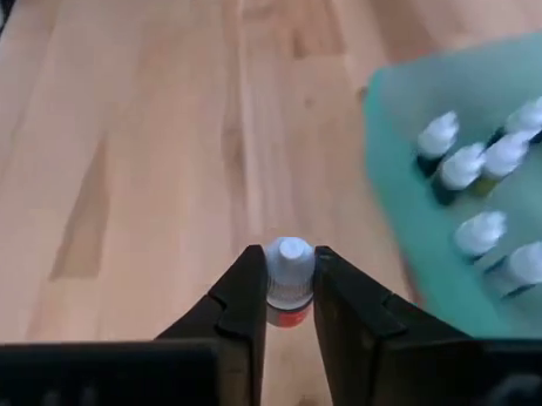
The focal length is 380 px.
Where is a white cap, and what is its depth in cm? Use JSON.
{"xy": [438, 137], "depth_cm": 21.4}
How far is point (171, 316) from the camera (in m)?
0.218
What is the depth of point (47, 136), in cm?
29.2
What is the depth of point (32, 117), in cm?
30.3
